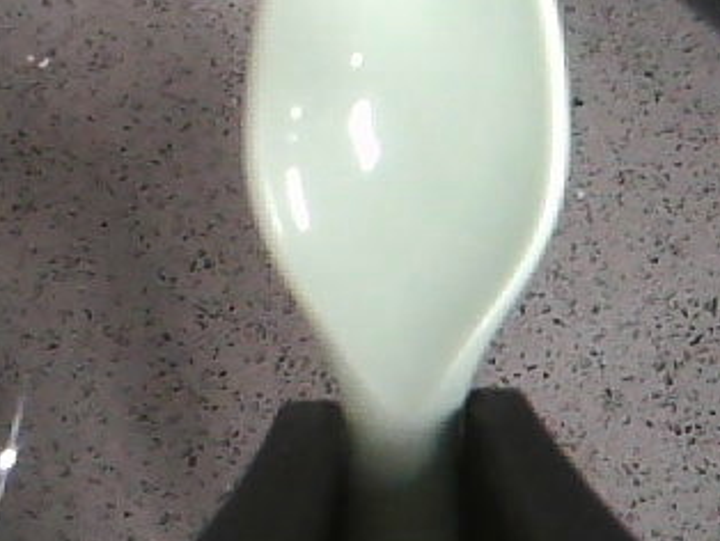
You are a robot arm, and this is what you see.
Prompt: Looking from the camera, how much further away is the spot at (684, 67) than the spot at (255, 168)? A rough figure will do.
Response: 0.20 meters

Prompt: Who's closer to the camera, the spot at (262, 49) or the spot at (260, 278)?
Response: the spot at (262, 49)

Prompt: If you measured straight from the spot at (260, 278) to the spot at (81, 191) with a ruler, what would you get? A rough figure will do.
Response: 0.06 meters

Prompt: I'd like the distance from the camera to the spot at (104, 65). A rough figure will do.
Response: 0.33 meters

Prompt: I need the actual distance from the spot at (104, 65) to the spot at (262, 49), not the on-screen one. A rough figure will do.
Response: 0.22 meters

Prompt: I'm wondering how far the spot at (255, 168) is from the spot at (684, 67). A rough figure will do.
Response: 0.23 meters

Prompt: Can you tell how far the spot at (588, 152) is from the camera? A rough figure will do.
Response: 0.32 meters

